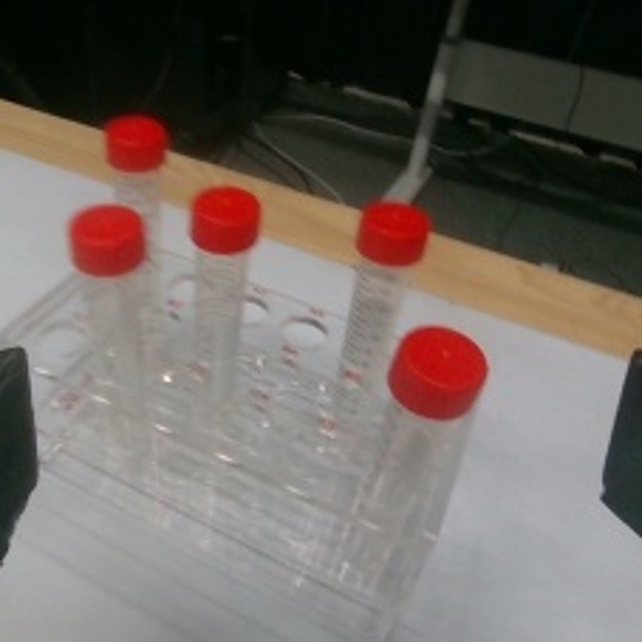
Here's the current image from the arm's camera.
After a 90-degree counterclockwise rotation of the image, is the red-capped test tube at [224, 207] positioned above or below the red cap at [439, 366]? Below
Sweeping your gaze up the frame from its lower edge, which would you notice first, the red cap at [439, 366] or the red-capped test tube? The red cap
To move the red-capped test tube toward the middle of the image, do I slide it left or right? Right
If the camera panned left, would the red cap at [439, 366]'s distance from the centre of the view grow? Yes
